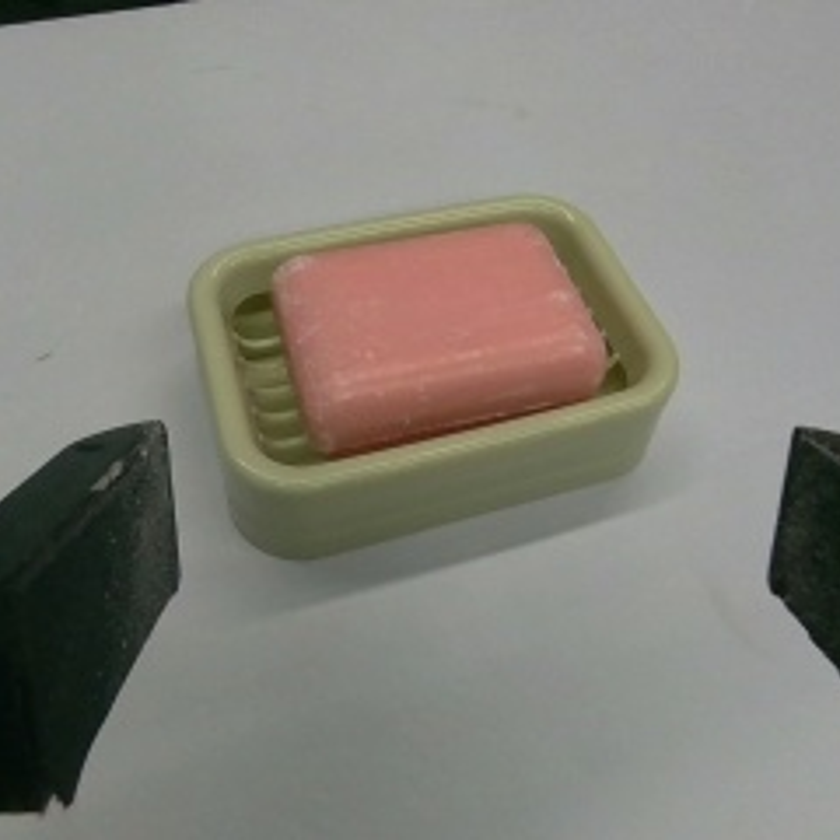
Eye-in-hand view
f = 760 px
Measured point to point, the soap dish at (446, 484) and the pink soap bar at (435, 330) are 0.038 m apart.
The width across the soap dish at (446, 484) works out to 0.120 m.
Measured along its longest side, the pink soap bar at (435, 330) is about 0.075 m.
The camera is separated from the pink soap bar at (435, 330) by 0.186 m.
